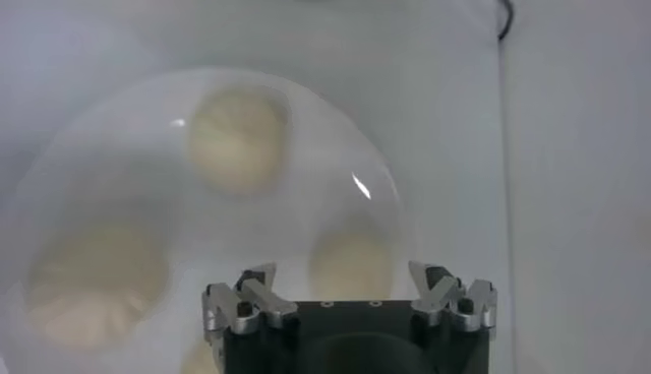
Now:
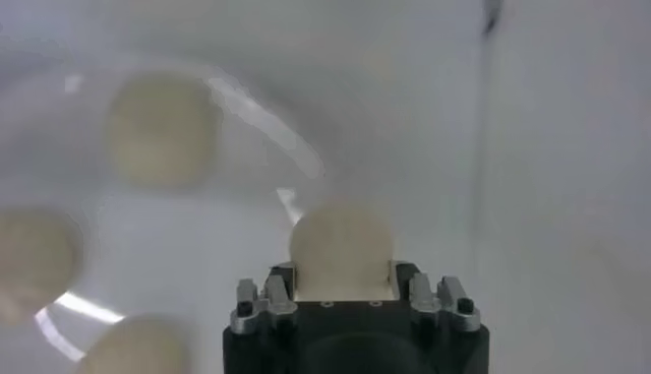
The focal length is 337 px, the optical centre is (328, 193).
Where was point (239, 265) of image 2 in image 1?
[306, 295]
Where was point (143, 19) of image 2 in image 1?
[213, 84]
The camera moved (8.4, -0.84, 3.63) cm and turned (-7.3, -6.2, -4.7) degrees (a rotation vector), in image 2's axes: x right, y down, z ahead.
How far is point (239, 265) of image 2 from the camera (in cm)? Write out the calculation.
In image 1: (306, 295)
Lens distortion: small
With the camera's turn undone = (306, 295) rotated by (7.3, 6.2, 4.7) degrees = (336, 249)
Disparity in x = 336 - 239 = 97 px
Pixels from centre = 336 - 328 = 8 px
Depth = (focal length * move right - pixels from centre * move ahead) / disparity = (337 * 8.4 - 8 * 3.63) / 97 = (2830.8 - 29.04) / 97 = 2801.76 / 97 = 28.9 cm
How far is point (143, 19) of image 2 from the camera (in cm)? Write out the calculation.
In image 1: (213, 84)
Lens distortion: small
With the camera's turn undone = (213, 84) rotated by (7.3, 6.2, 4.7) degrees = (259, 30)
Disparity in x = 259 - 143 = 116 px
Pixels from centre = 259 - 328 = -69 px
Depth = (focal length * move right - pixels from centre * move ahead) / disparity = (337 * 8.4 - (-69) * 3.63) / 116 = (2830.8 - (-250.47)) / 116 = 3081.27 / 116 = 26.6 cm
